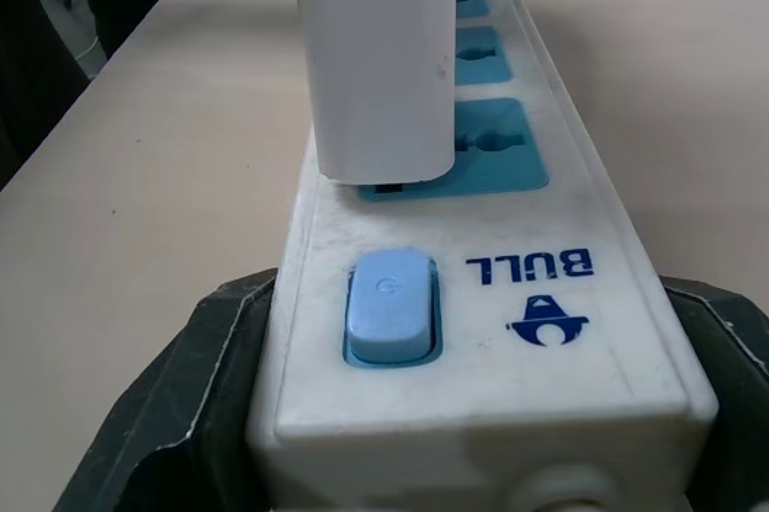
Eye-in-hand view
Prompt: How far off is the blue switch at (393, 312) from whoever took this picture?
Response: ~7.1 centimeters.

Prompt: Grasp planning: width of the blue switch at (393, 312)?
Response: ~1.1 centimeters.

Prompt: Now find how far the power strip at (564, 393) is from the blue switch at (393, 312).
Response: ~2.2 centimeters.

